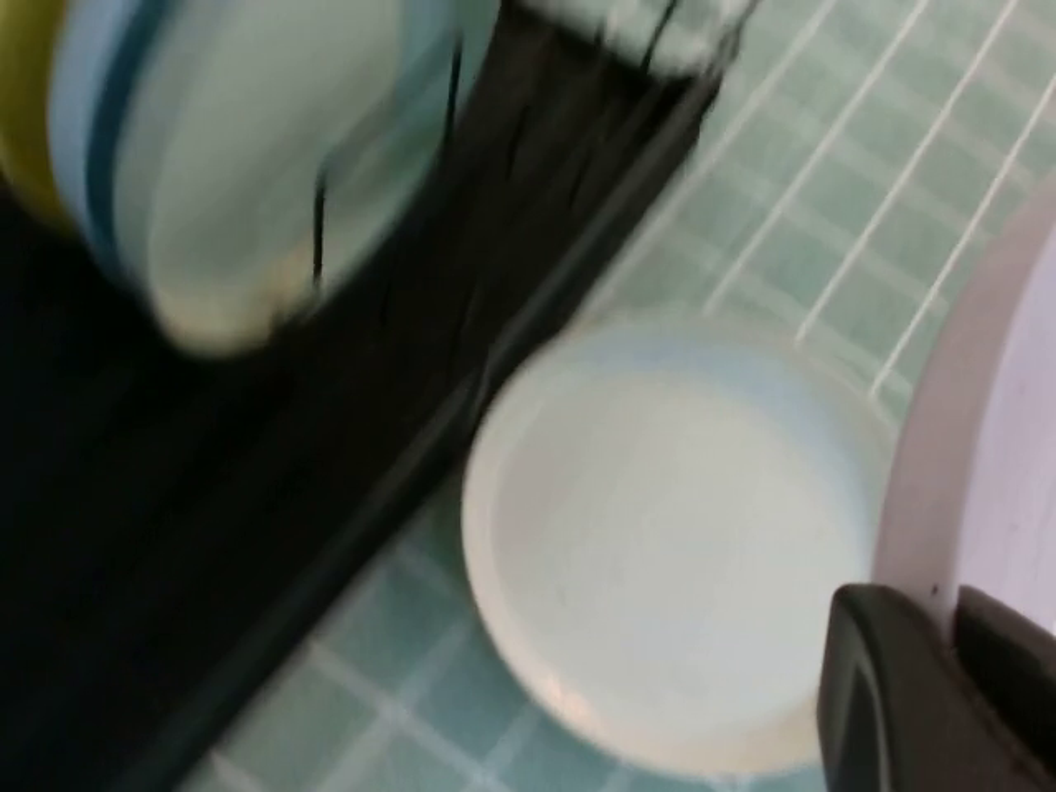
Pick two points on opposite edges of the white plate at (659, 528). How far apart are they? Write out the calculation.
Actual size: about 18.4 cm
Edge pixels: (604, 750), (722, 326)
Size in the image = sqrt((722 - 604)^2 + (750 - 326)^2) = 440 px
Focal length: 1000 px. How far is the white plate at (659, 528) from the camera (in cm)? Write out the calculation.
Depth = focal length * actual size / size in the image = 1000 * 18.4 / 440 = 41.8 cm
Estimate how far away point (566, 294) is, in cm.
43.5
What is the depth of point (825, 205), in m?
0.50
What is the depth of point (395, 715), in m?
0.38
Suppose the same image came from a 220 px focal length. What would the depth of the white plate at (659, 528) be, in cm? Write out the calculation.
Depth = focal length * actual size / size in the image = 220 * 18.4 / 440 = 9.2 cm
